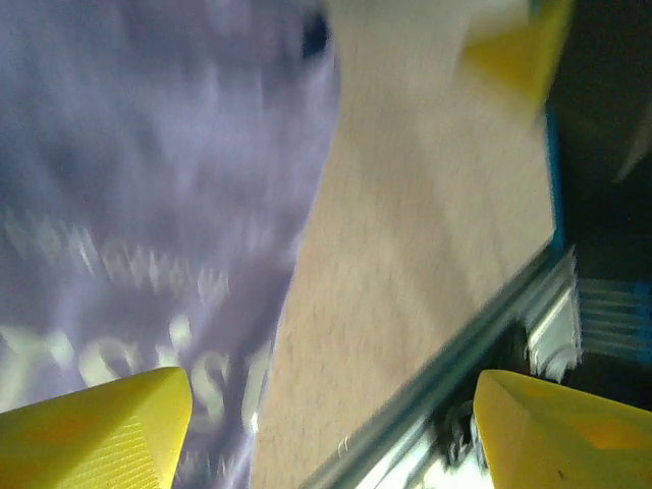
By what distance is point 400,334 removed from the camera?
1.076ft

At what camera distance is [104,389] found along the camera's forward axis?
7.8cm

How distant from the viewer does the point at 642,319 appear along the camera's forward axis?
0.582 m

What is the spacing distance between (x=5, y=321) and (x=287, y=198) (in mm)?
150

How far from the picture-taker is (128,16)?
18.2 centimetres

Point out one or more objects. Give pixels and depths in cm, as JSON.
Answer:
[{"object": "t-shirt", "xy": [131, 183], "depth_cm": 18.5}]

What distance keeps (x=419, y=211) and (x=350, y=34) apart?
0.149m

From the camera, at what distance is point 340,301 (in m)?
0.280

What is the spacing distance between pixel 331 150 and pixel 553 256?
47.1 cm

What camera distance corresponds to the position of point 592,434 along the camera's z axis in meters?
0.071

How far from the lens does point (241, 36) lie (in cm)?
22.3

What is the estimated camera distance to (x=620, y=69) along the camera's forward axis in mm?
114

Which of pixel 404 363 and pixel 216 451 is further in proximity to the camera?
pixel 404 363

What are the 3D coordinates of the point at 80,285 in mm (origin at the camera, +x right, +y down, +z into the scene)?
(-107, 18, 172)

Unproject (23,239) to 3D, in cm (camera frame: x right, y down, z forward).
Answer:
(-12.2, -0.2, 15.8)

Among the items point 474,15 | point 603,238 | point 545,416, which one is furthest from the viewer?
point 603,238

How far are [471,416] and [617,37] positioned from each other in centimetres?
36.7

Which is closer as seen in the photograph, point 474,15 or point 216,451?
point 216,451
